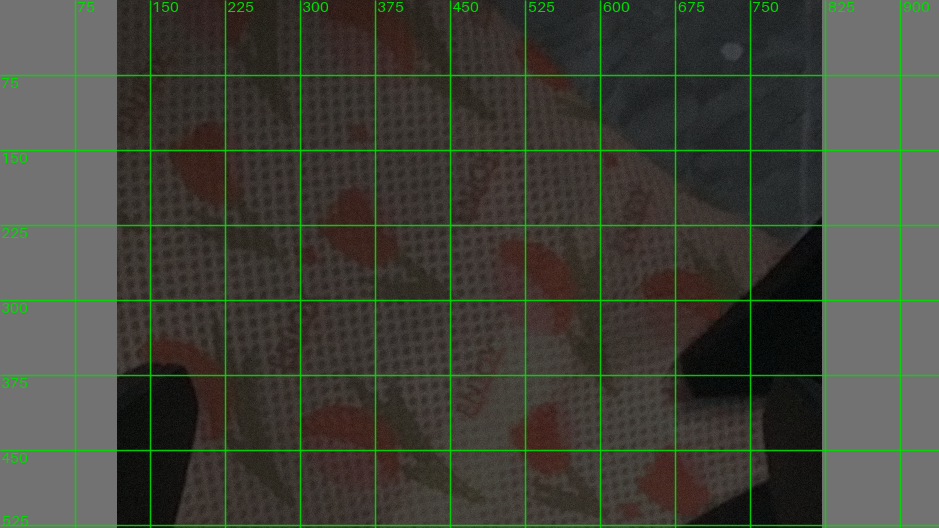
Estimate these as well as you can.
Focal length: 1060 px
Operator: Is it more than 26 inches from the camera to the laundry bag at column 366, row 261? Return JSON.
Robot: {"value": false}
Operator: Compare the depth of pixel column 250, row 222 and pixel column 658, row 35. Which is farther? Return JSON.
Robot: {"value": "pixel column 658, row 35"}
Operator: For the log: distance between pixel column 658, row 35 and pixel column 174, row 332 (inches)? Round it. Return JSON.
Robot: {"value_in": 7}
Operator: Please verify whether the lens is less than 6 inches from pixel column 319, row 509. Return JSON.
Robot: {"value": false}
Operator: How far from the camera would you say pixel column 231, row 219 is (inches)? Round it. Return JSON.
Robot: {"value_in": 11}
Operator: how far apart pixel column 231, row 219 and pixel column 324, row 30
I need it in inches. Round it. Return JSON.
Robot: {"value_in": 2}
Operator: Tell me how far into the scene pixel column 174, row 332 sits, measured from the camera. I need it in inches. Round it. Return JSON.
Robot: {"value_in": 11}
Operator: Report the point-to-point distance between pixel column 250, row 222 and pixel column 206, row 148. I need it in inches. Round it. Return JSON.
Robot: {"value_in": 1}
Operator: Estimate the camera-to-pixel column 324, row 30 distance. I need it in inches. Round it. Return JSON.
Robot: {"value_in": 11}
